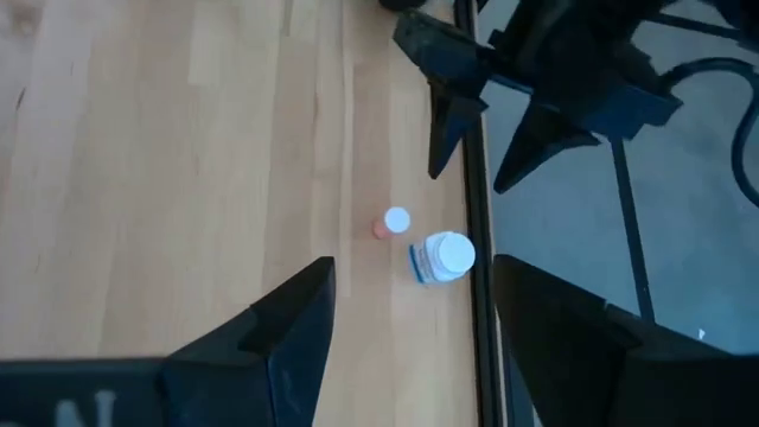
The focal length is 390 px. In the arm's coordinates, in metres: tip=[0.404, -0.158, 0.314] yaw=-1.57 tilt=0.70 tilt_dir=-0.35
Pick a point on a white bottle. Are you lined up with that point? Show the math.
White bottle: pixel (444, 253)
Where the gripper would land, going straight down: (305, 315)
Offset right in the image ≈ 0.122 m
Offset up in the image ≈ 0.057 m
Image right, in the arm's axes = (cos(yaw), sin(yaw)) = (cos(-1.57), sin(-1.57)) = (0.001, -1.000)
Image up, in the arm's axes = (-sin(yaw), cos(yaw)) = (1.000, 0.001)
Move = offset right * image right + offset up * image up = 0.122 * (0.001, -1.000) + 0.057 * (1.000, 0.001) = (0.057, -0.122) m
Target = tip + move = (0.404, -0.158) + (0.057, -0.122) = (0.461, -0.280) m
Length of the move = sqrt(0.057^2 + (-0.122)^2) = 0.135 m
Lined up (within 0.02 m)? 0.135 >= 0.02, so no
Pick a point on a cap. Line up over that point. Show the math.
Cap: pixel (396, 215)
Where the gripper would land, going straight down: (305, 315)
Offset right in the image ≈ 0.080 m
Offset up in the image ≈ 0.098 m
Image right, in the arm's axes = (cos(yaw), sin(yaw)) = (cos(-1.57), sin(-1.57)) = (0.001, -1.000)
Image up, in the arm's axes = (-sin(yaw), cos(yaw)) = (1.000, 0.001)
Move = offset right * image right + offset up * image up = 0.080 * (0.001, -1.000) + 0.098 * (1.000, 0.001) = (0.098, -0.080) m
Target = tip + move = (0.404, -0.158) + (0.098, -0.080) = (0.502, -0.238) m
Length of the move = sqrt(0.098^2 + (-0.080)^2) = 0.127 m
Lined up before the move (within 0.02 m)? 0.127 >= 0.02, so no
